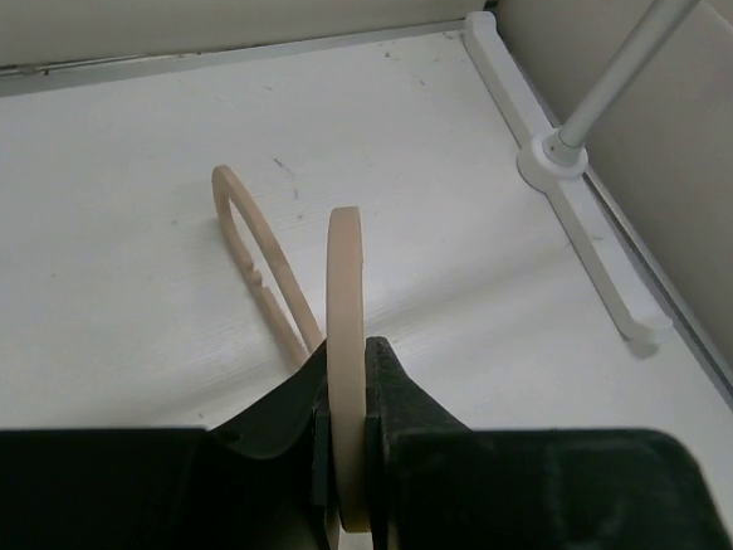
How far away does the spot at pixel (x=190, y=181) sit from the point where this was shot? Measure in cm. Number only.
38.2

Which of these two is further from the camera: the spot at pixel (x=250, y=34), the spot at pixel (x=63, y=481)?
spot at pixel (x=250, y=34)

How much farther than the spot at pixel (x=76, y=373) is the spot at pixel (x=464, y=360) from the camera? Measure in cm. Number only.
5.6

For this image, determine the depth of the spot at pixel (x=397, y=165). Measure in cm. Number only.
43.0

